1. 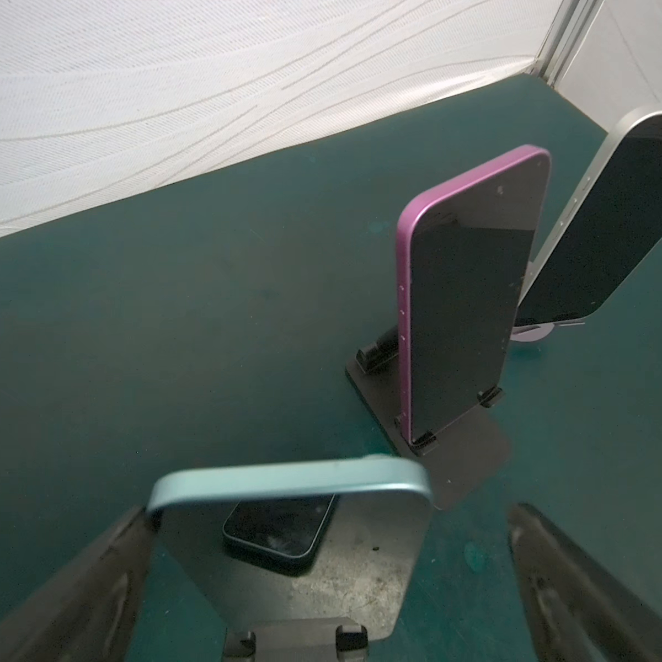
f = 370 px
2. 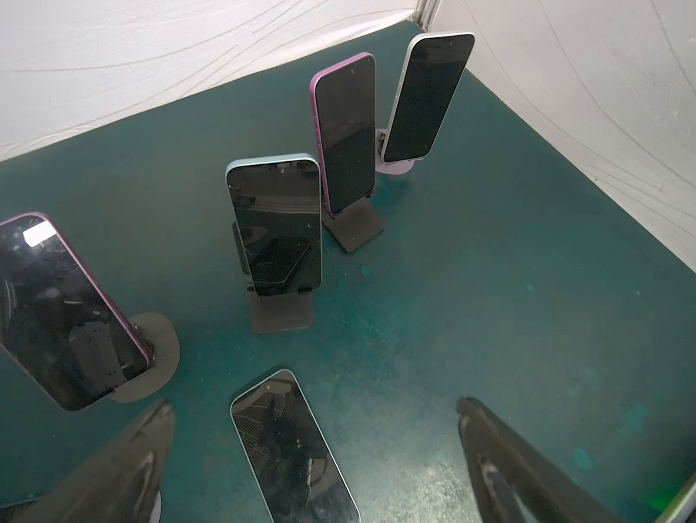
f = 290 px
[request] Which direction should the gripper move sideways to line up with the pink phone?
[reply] Left
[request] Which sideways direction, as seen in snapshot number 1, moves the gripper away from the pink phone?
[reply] Left
